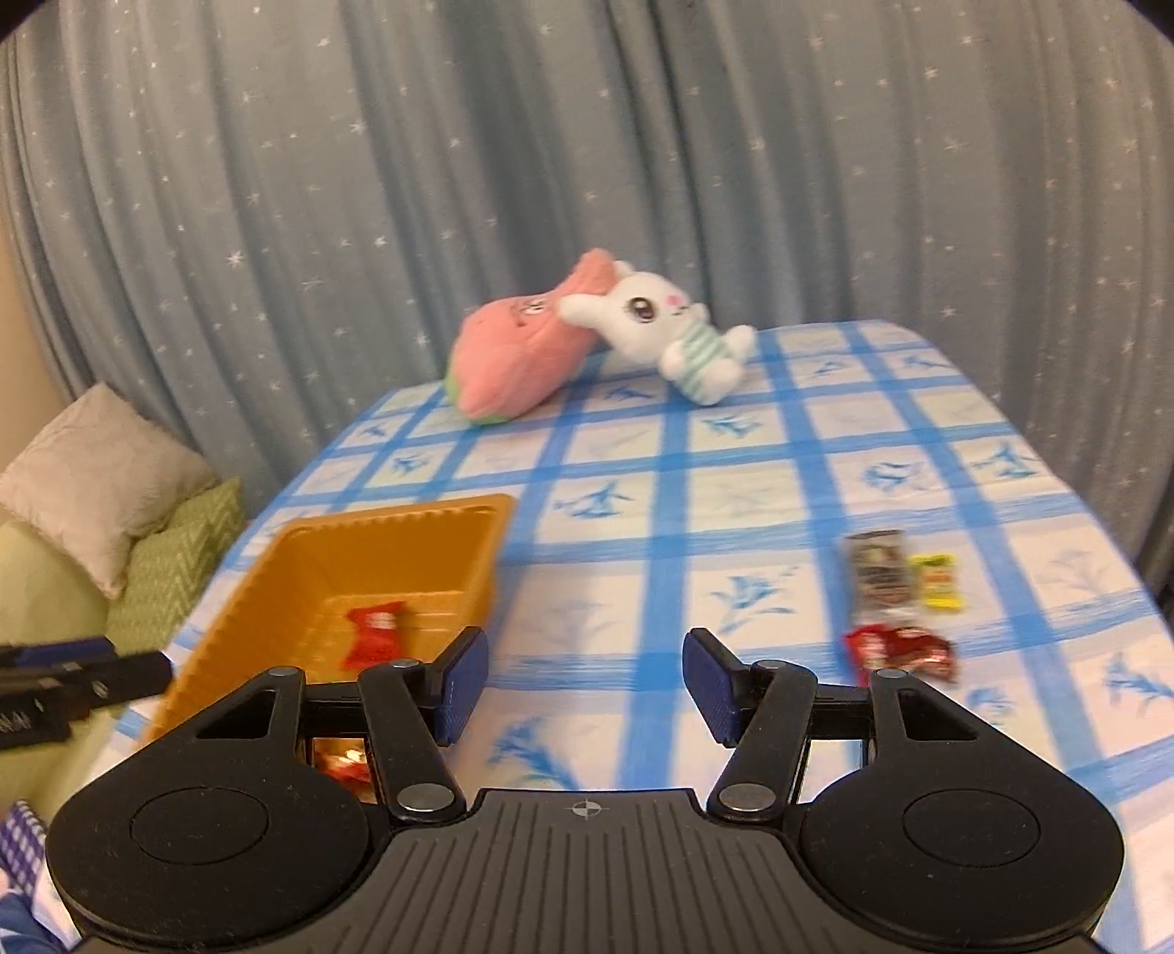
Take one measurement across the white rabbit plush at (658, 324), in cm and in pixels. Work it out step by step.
Actual size ≈ 15.3 cm
Edge pixels: (608, 293), (741, 376)
Size in pixels = sqrt((741 - 608)^2 + (376 - 293)^2) = 157 px
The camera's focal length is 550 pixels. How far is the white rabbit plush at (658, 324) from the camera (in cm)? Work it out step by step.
Depth = focal length * actual size / size in pixels = 550 * 15.3 / 157 = 53.6 cm
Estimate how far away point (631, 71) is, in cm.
54.9
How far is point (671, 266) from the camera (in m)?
0.714
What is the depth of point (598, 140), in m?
0.590
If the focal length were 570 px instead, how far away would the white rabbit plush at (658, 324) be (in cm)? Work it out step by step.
Depth = focal length * actual size / size in pixels = 570 * 15.3 / 157 = 55.5 cm
